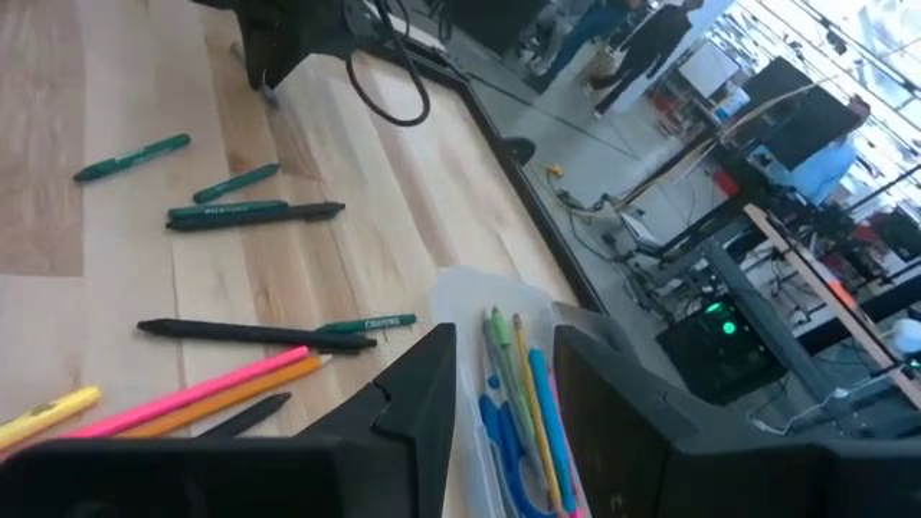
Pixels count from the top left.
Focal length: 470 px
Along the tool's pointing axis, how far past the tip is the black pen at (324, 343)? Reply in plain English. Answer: Around 17.3cm to go.
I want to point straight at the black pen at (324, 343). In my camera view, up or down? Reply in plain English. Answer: It's down.
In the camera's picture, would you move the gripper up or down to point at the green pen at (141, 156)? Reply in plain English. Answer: Up, toward the green pen at (141, 156).
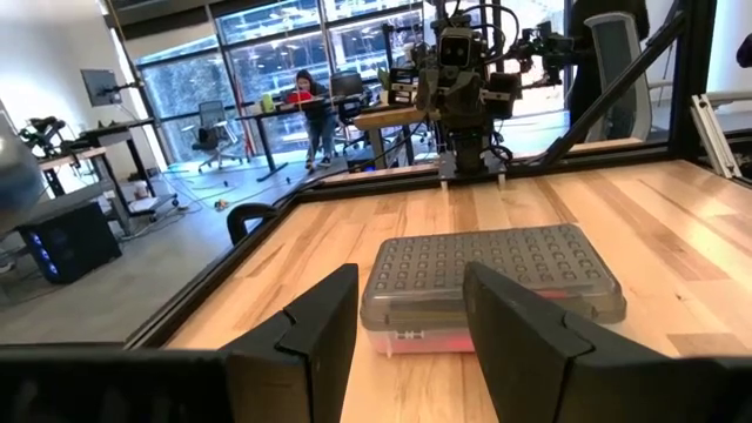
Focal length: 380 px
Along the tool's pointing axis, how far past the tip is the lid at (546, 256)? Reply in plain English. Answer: Around 20.6cm to go.
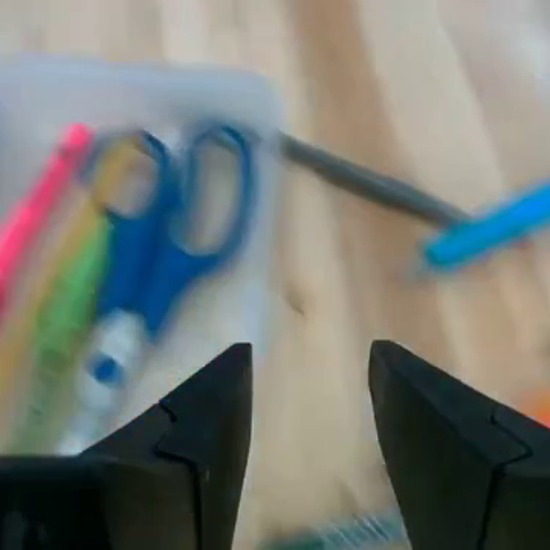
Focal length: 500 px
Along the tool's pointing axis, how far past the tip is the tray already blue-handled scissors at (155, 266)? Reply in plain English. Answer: Around 8.8cm to go.
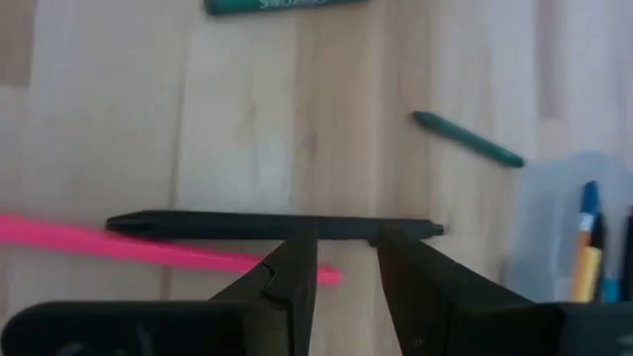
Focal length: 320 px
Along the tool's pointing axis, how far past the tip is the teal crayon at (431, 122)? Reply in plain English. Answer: Around 7.0cm to go.
